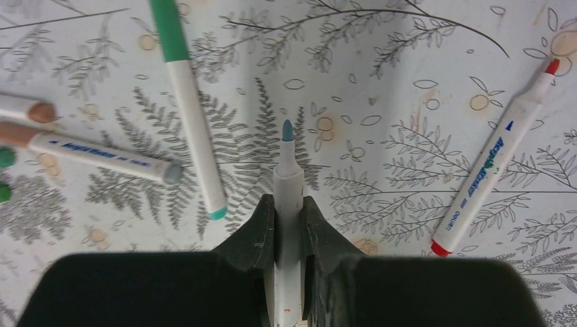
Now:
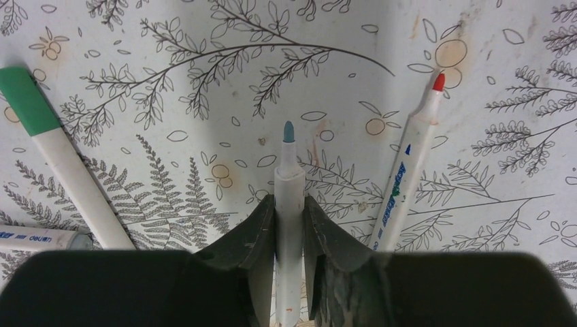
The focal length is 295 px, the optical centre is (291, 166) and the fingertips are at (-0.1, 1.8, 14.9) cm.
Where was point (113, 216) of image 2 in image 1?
[212, 152]
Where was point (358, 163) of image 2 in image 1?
[455, 134]
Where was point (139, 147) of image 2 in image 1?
[254, 89]
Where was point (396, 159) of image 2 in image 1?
[492, 135]
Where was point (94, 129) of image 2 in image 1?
[218, 67]
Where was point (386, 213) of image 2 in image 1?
[473, 184]
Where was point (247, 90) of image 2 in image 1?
[371, 51]
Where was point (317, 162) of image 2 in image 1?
[417, 128]
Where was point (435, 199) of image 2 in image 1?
[517, 181]
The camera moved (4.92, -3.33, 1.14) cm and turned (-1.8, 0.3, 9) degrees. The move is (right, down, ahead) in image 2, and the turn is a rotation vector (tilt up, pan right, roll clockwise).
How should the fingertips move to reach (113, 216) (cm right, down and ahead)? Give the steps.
Match in image 1: (212, 152)
Lens distortion: small
Without the rotation = (212, 152) rotated by (1.8, -0.3, -9) degrees = (208, 155)
Parallax in x = 208 − 113 = 95 px
Pixels from centre = 208 − 291 = -83 px
Depth = (focal length × move right − pixels from centre × move ahead) / parallax = (295 × 4.92 − (-83) × 1.14) / 95 = (1451.4 − (-94.62)) / 95 = 1546.02 / 95 = 16.3 cm
Right of the camera = (x − centre x) × depth / focal length = (113 − 291) × 16.3 / 295 = -9.8 cm
Down from the camera = (y − centre y) × depth / focal length = (216 − 166) × 16.3 / 295 = 2.8 cm
From the fingertips = (right, down, depth) − fingertips = (-9.8, 2.8, 16.3) − (-0.1, 1.8, 14.9) = (-9.7, 1.0, 1.4) cm
Would closing now pinch that exact spot? no
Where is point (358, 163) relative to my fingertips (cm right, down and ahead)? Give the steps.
Match in image 1: (455, 134)
Lens distortion: small
Without the rotation = (455, 134) rotated by (1.8, -0.3, -9) degrees = (446, 99)
Parallax in x = 446 − 358 = 88 px
Pixels from centre = 446 − 291 = 155 px
Depth = (focal length × move right − pixels from centre × move ahead) / parallax = (295 × 4.92 − 155 × 1.14) / 88 = (1451.4 − 176.7) / 88 = 1274.7 / 88 = 14.5 cm
Right of the camera = (x − centre x) × depth / focal length = (358 − 291) × 14.5 / 295 = 3.3 cm
Down from the camera = (y − centre y) × depth / focal length = (163 − 166) × 14.5 / 295 = -0.1 cm
From the fingertips = (right, down, depth) − fingertips = (3.3, -0.1, 14.5) − (-0.1, 1.8, 14.9) = (3.4, -1.9, -0.4) cm
Would closing now pinch that exact spot? maybe
